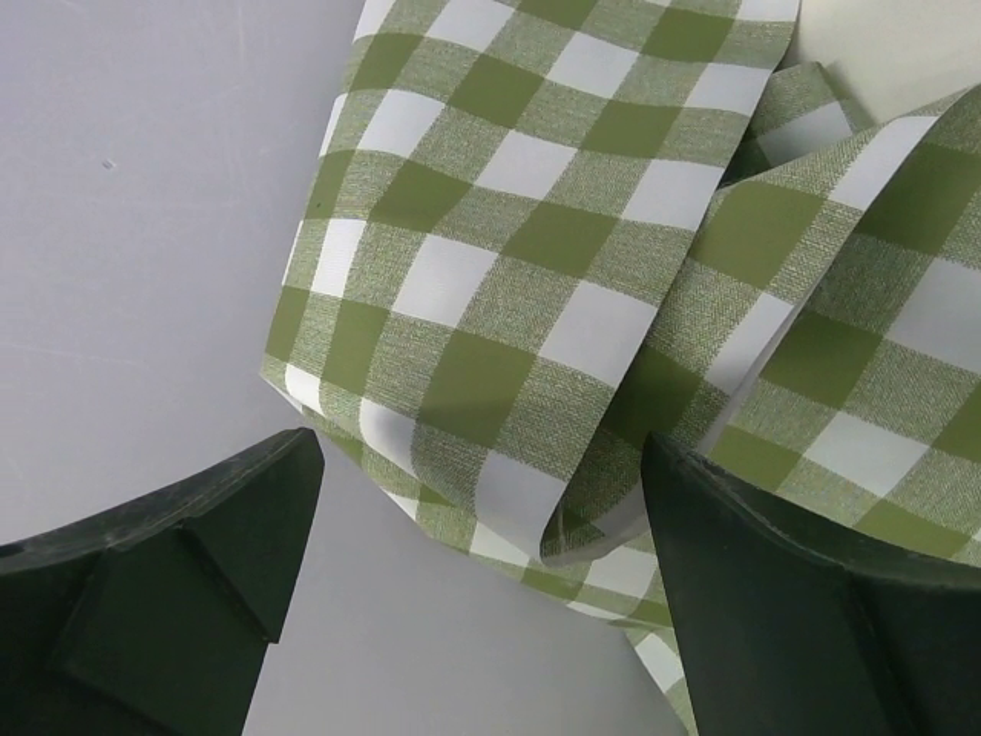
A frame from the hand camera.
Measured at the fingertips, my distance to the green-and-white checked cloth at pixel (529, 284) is 4 centimetres.
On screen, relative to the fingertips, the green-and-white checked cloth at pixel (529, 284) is higher.
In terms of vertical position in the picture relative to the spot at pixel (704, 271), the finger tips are further down.
